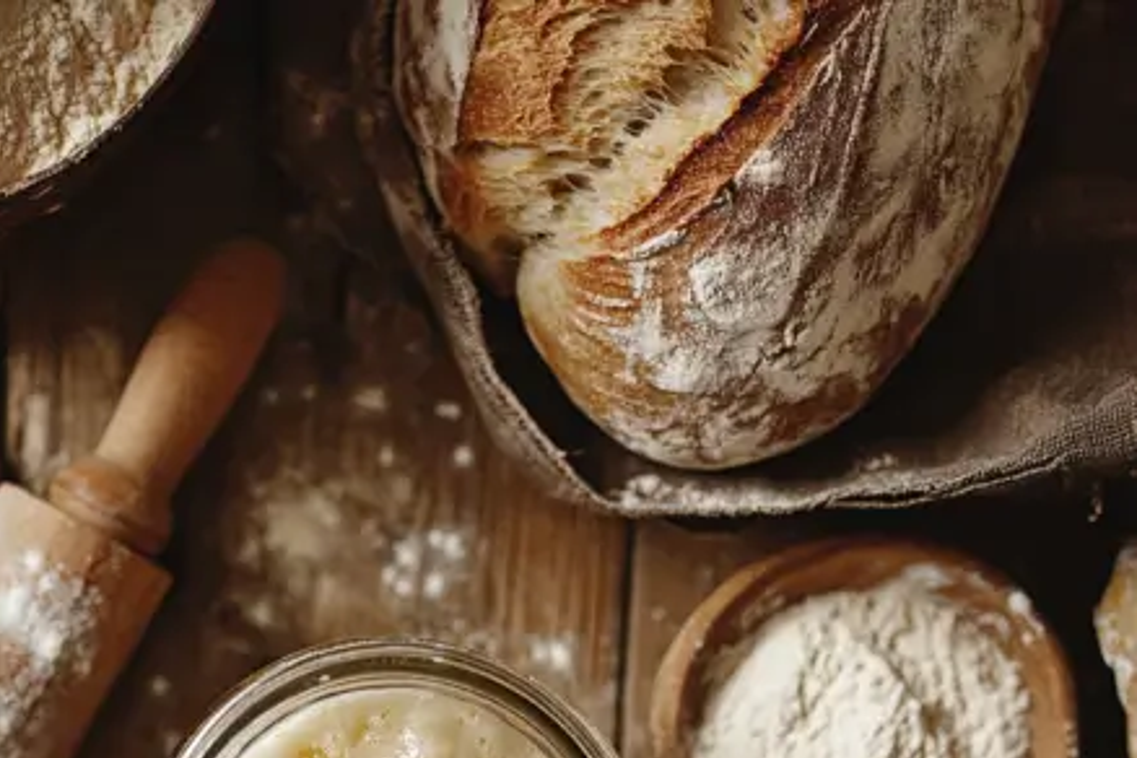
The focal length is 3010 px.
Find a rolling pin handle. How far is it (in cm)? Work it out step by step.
Pixel: (177, 395)
Edge pixels: (99, 528), (266, 245)
Size in pixels = √((266 − 99)² + (528 − 245)²) = 329 px
Actual size ≈ 6.9 cm
Distance from the camera = focal length × actual size / size in pixels = 3010 × 6.9 / 329 = 63.1 cm
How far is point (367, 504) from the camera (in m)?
0.666
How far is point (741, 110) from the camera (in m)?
0.586
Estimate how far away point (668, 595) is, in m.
0.669
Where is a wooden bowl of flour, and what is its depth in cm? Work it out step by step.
Pixel: (860, 574)
Edge pixels: (658, 684), (1073, 751)
Size in pixels = √((1073 − 658)² + (751 − 684)²) = 420 px
Actual size ≈ 8.9 cm
Distance from the camera = focal length × actual size / size in pixels = 3010 × 8.9 / 420 = 63.8 cm
